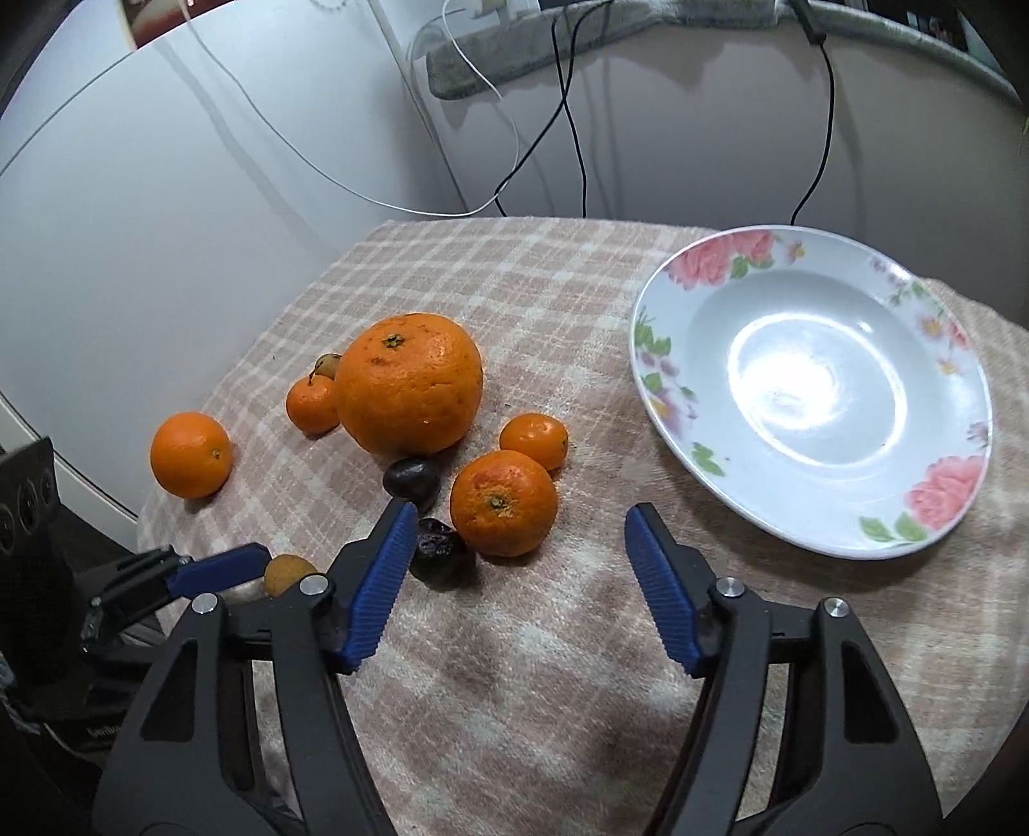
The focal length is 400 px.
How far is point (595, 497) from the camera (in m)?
0.154
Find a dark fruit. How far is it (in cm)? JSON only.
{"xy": [441, 554], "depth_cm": 13.7}
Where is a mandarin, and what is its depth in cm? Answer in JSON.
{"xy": [503, 502], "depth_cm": 12.9}
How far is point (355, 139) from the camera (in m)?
0.384
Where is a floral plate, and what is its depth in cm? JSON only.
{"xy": [707, 450], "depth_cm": 12.1}
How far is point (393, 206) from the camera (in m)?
0.468
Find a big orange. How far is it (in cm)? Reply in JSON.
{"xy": [409, 384], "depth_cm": 15.6}
